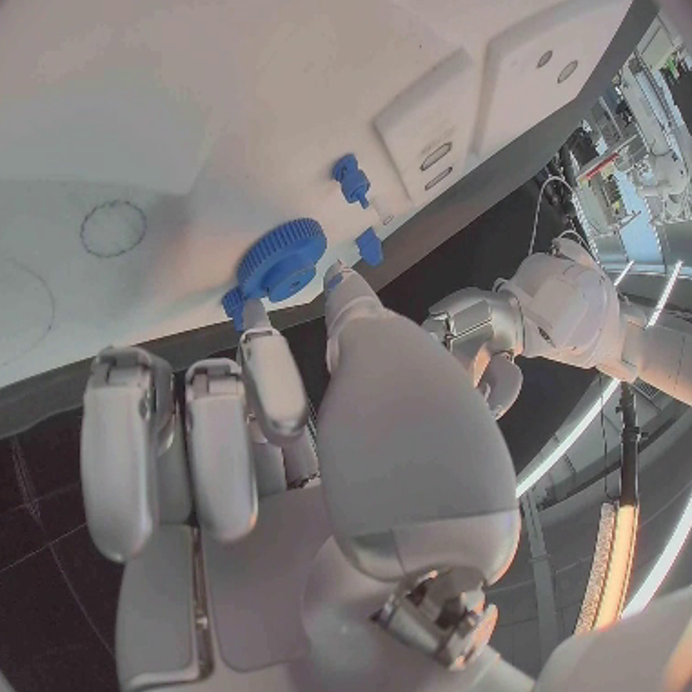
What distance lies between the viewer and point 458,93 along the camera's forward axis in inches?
3.69

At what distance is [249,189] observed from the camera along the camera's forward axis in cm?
9.3

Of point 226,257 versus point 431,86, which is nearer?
point 431,86

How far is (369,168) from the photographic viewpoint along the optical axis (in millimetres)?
131

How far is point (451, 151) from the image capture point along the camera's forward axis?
14.6cm

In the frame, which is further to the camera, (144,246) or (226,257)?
(226,257)

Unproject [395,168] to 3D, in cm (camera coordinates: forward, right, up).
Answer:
(14.3, 3.3, 9.3)

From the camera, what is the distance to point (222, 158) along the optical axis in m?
0.069

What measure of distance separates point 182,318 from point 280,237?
0.084 m

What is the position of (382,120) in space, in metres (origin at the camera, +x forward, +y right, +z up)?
(0.096, 0.018, 0.084)

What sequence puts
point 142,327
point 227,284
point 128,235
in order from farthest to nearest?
point 227,284 → point 142,327 → point 128,235

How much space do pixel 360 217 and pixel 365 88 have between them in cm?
11.3

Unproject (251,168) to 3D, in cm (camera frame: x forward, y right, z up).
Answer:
(8.2, -3.7, 5.7)

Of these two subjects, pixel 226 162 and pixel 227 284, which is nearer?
pixel 226 162

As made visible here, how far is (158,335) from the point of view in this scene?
140 millimetres

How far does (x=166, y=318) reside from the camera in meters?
0.130

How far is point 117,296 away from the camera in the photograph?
0.082 metres

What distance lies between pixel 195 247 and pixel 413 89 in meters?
0.118

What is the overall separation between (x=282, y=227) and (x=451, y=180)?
17.2cm

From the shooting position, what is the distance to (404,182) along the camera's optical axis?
0.157 meters

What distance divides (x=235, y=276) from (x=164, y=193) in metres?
0.089

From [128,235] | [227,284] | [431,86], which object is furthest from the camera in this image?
[227,284]

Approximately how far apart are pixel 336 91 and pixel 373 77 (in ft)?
0.054
